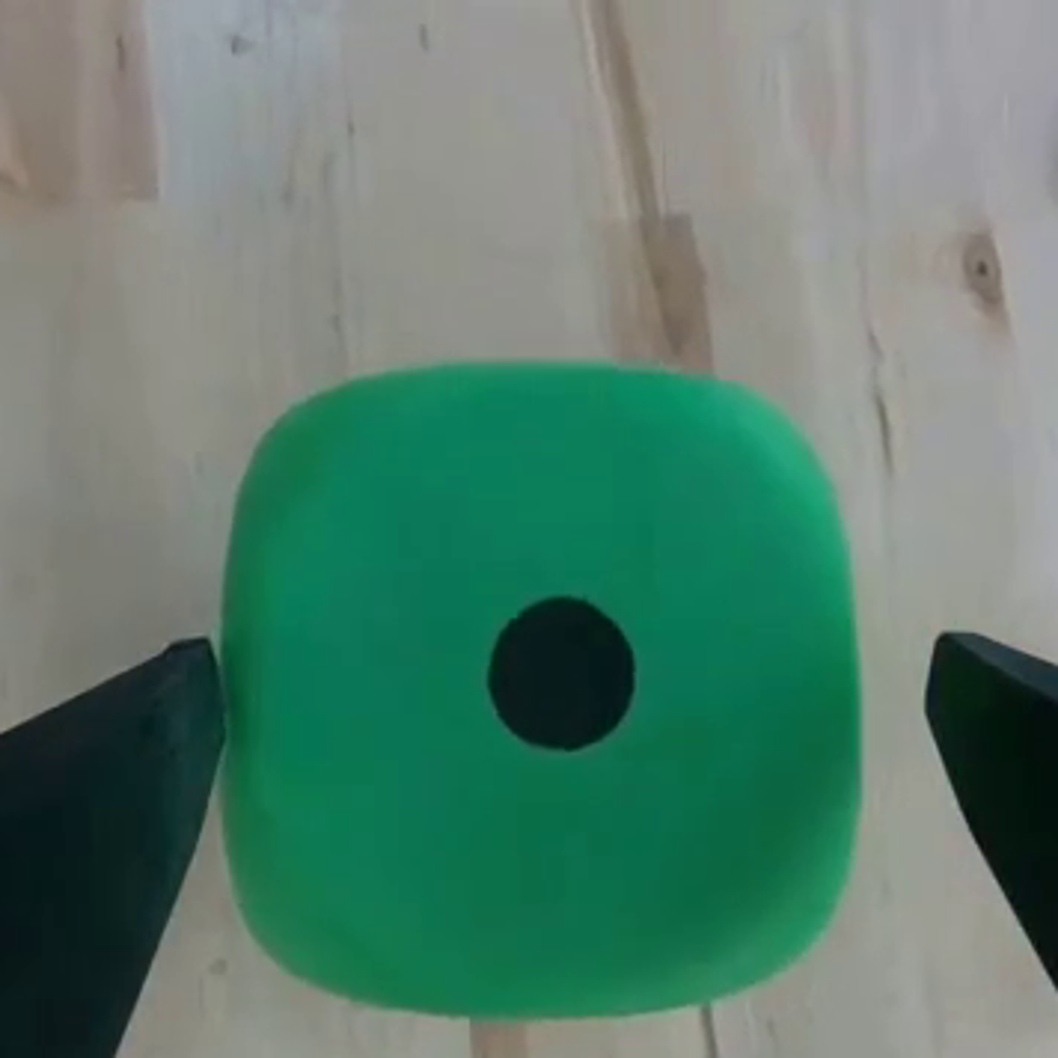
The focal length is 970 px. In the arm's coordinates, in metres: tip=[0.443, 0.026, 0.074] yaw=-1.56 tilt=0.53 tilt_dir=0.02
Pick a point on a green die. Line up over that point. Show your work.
Green die: pixel (539, 667)
Where the gripper would land: (606, 693)
Offset right in the picture ~ -0.007 m
Offset up in the picture ~ 0.003 m
Picture right, in the arm's axes = (cos(yaw), sin(yaw)) = (cos(-1.56), sin(-1.56)) = (0.011, -1.000)
Picture up, in the arm's axes = (-sin(yaw), cos(yaw)) = (1.000, 0.011)
Move = offset right * picture right + offset up * picture up = -0.007 * (0.011, -1.000) + 0.003 * (1.000, 0.011) = (0.003, 0.007) m
New position = tip + move = (0.443, 0.026) + (0.003, 0.007) = (0.446, 0.033) m
Length of the move = sqrt(0.003**2 + 0.007**2) = 0.008 m
Lined up before moving (within 0.02 m)? 0.008 < 0.02, so yes
